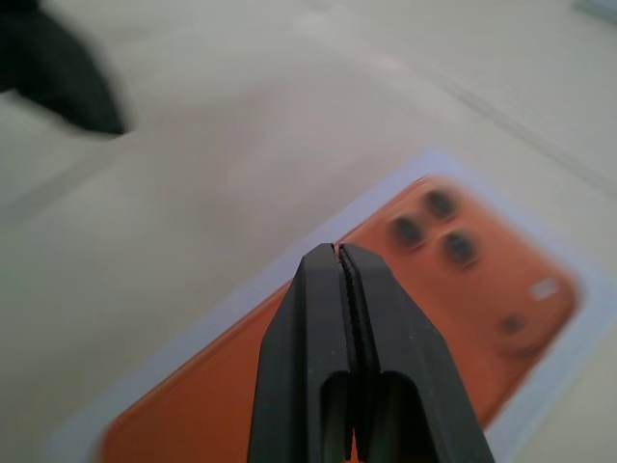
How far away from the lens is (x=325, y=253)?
0.09 m

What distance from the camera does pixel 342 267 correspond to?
84 mm

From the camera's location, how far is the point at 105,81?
0.480 feet

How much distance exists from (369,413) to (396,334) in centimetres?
1.4

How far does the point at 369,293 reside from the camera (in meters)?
0.07

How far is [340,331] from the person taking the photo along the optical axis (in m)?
0.06

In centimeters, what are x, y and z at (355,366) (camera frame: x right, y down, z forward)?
(0.8, 2.2, 6.2)

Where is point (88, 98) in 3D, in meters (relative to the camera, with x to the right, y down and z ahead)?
(-0.082, -0.050, 0.143)

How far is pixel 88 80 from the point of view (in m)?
0.14

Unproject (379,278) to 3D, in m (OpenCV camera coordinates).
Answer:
(0.015, 0.009, 0.076)

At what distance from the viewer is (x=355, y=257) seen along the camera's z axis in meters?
0.08

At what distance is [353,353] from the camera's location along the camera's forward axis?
64mm

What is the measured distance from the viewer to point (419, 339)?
65 mm

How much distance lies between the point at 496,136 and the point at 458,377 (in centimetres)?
23.4

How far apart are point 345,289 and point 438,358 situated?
0.02 m
